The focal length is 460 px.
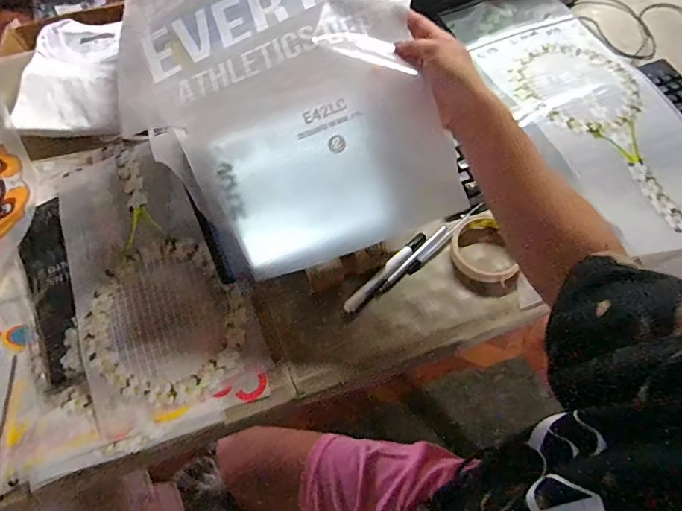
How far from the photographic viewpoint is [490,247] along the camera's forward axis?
59.0cm

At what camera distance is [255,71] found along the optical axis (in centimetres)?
50.3

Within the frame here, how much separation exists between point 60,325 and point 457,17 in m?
0.81

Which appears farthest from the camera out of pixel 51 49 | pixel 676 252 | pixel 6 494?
pixel 51 49

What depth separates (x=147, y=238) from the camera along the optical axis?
57.5 cm

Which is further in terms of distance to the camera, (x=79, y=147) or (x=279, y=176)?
(x=79, y=147)

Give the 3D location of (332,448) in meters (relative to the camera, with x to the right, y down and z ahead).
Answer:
(-0.012, 0.278, 0.657)

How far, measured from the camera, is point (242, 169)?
48.5 cm

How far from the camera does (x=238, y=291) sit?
1.777 ft

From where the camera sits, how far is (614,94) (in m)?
0.69

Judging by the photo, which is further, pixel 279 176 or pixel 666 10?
pixel 666 10

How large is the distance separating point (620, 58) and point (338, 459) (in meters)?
0.77

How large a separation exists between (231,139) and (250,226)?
3.76 inches

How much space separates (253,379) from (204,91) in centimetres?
32.6

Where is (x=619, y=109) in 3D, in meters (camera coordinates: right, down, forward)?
(0.410, -0.215, 0.684)

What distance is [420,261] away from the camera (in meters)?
0.58

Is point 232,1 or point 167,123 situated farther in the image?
point 232,1

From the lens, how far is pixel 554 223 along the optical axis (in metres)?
0.43

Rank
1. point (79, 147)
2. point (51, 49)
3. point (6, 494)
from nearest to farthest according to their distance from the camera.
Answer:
point (6, 494)
point (79, 147)
point (51, 49)

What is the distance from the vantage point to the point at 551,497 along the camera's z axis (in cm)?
27.6

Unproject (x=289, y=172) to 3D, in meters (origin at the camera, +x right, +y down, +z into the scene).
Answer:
(-0.057, -0.091, 0.501)

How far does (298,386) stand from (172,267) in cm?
21.2

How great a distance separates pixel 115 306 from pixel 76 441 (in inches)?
5.82
